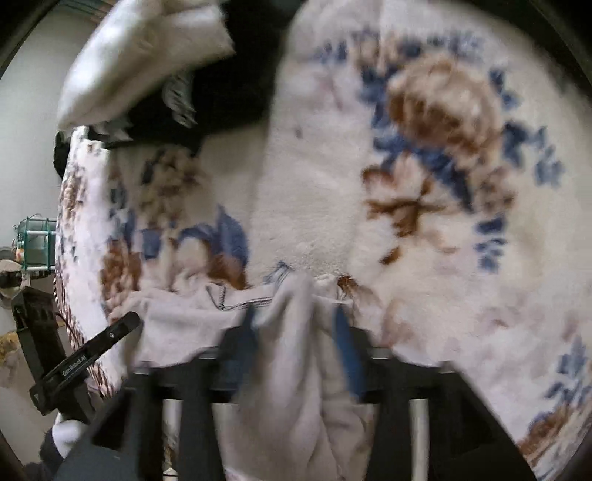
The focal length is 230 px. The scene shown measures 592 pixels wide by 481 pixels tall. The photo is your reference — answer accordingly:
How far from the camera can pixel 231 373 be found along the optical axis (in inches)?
2.80

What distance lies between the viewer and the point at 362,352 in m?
0.080

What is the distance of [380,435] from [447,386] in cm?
3.2

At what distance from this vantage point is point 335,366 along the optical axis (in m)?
0.101

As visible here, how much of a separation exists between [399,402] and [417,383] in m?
0.012

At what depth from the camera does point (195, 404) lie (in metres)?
0.053

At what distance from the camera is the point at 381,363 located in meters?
0.072

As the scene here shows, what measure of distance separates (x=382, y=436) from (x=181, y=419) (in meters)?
0.055

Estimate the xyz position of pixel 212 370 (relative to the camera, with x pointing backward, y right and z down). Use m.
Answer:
(-0.071, -0.028, 0.040)

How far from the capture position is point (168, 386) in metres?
0.060

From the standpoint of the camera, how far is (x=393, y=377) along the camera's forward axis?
0.064 meters

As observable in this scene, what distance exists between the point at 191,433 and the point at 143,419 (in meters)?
0.019

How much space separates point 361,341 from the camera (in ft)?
0.283

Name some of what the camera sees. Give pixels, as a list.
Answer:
- garment (185,318)

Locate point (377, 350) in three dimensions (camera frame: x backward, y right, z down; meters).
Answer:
(-0.079, 0.033, 0.036)
